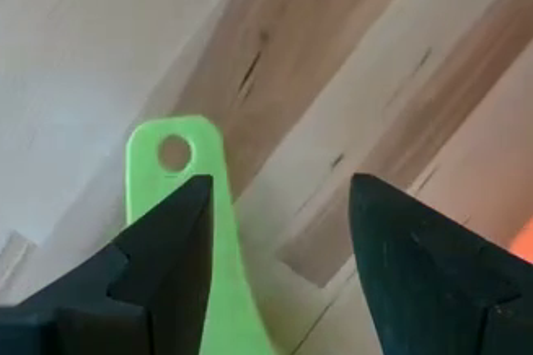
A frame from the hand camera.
**Are the gripper and the green measuring cup at (230, 341) aligned to within 40 millimetres? Answer yes or no.**
No.

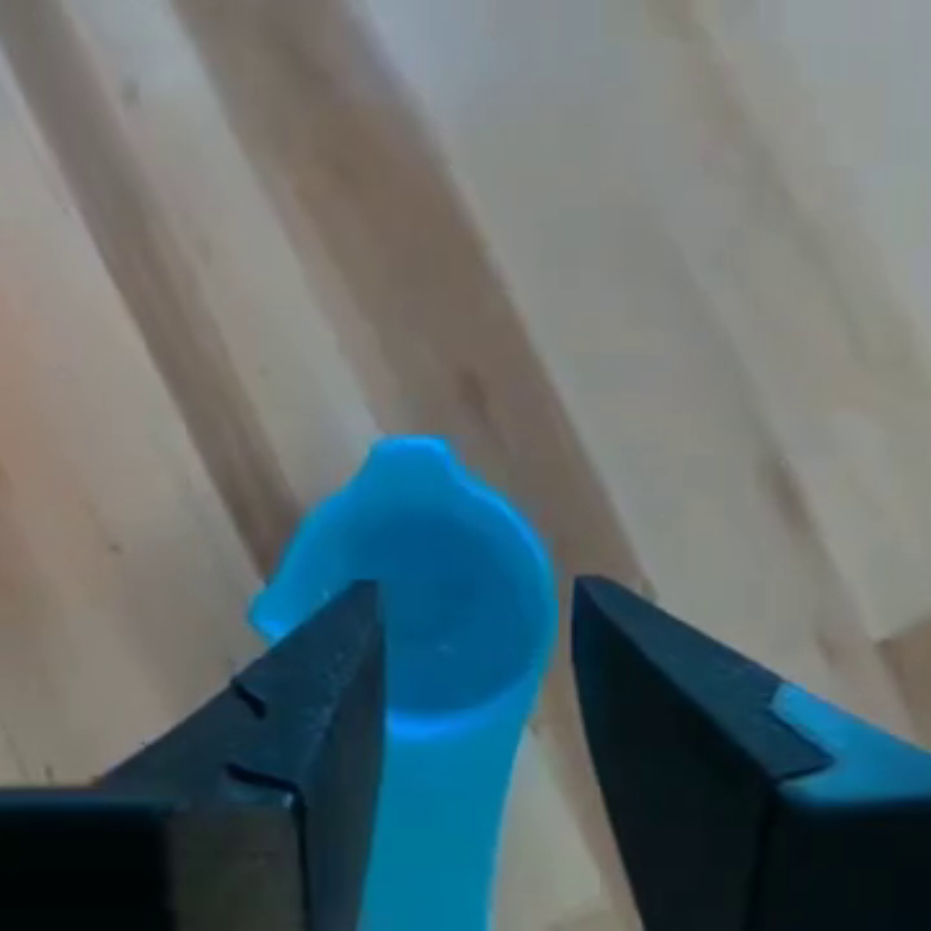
**Are the gripper and the blue cup at (420, 531) aligned to within 50 millimetres? Answer yes or no.**
Yes.

